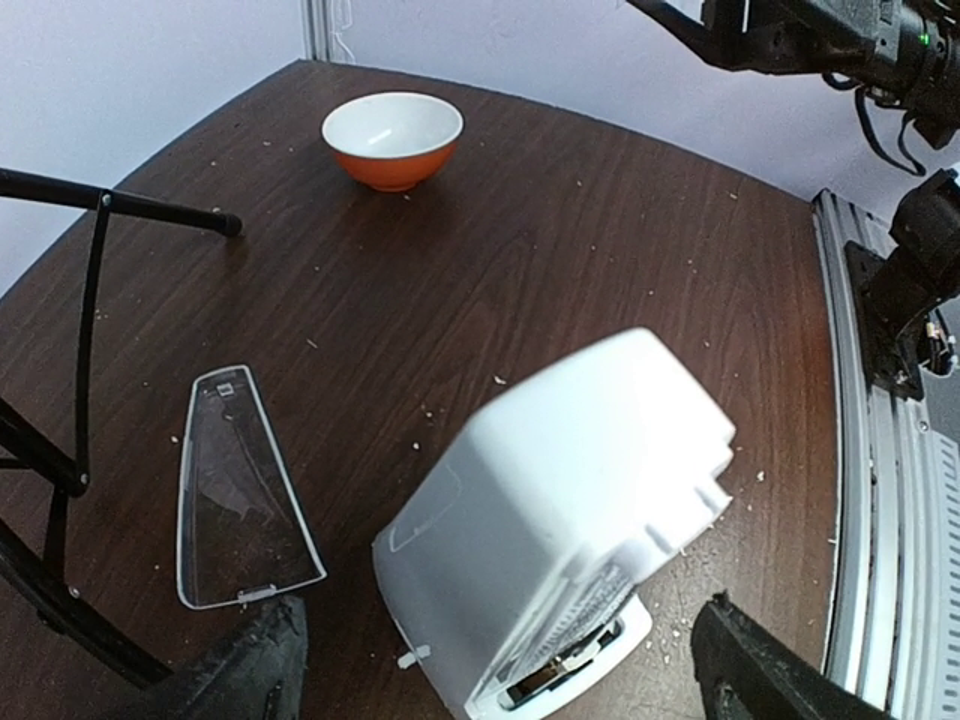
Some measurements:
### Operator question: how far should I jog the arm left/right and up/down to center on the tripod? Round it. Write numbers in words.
twelve centimetres left, then three centimetres down

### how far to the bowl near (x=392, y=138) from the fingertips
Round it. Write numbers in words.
forty-three centimetres

